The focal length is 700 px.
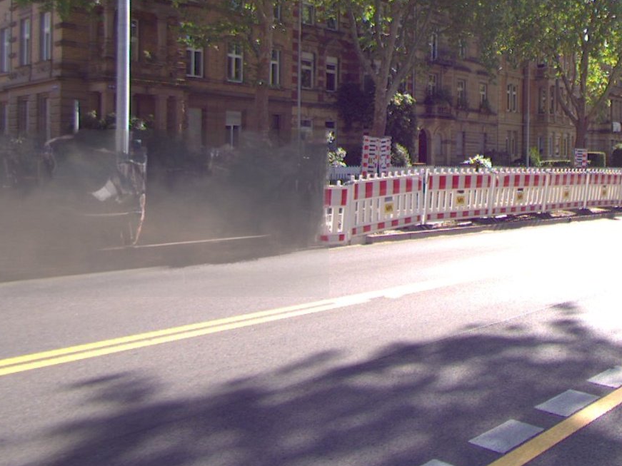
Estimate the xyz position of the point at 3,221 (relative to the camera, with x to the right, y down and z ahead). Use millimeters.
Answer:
(-7279, -331, 18582)

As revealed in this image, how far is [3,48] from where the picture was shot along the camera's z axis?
3796cm

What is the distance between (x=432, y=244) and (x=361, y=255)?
1830 millimetres

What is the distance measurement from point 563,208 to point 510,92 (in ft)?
146

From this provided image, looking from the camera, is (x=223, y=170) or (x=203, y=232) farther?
(x=223, y=170)

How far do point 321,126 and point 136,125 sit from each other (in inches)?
600

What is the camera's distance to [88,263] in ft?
30.8

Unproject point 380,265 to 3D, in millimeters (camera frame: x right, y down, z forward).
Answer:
(873, 399, 8842)

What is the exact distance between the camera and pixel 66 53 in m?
31.7

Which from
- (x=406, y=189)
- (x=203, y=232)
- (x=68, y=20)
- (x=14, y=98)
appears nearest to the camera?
(x=203, y=232)

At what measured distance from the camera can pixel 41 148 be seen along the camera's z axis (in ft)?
108

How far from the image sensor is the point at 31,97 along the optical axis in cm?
3353

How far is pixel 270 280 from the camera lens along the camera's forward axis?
7.90 meters

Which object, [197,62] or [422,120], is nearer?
[197,62]

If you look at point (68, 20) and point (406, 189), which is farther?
point (68, 20)

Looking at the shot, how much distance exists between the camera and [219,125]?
126 ft

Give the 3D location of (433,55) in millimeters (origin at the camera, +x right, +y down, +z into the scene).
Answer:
(8601, -12062, 48434)

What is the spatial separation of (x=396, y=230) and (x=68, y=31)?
24263mm

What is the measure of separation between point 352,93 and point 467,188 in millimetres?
30628

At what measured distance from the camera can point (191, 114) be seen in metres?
37.5

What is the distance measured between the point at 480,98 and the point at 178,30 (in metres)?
27.7

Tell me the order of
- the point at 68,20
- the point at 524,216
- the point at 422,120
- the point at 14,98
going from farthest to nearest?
1. the point at 422,120
2. the point at 14,98
3. the point at 68,20
4. the point at 524,216

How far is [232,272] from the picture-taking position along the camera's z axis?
8348mm
